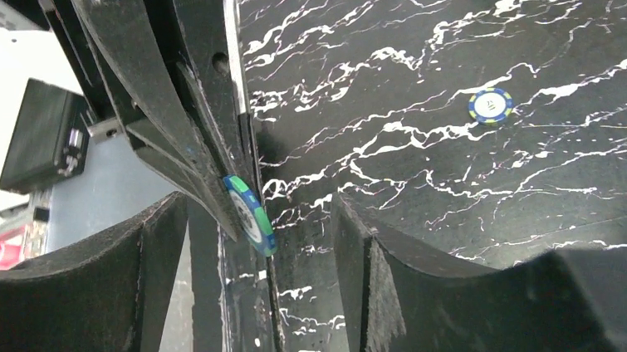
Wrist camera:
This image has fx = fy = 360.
How much does the wrist need to advance for the fingertips to be even with the blue chip at <491, 105> (cm)? No need to be exact. Don't use digits. Nineteen centimetres
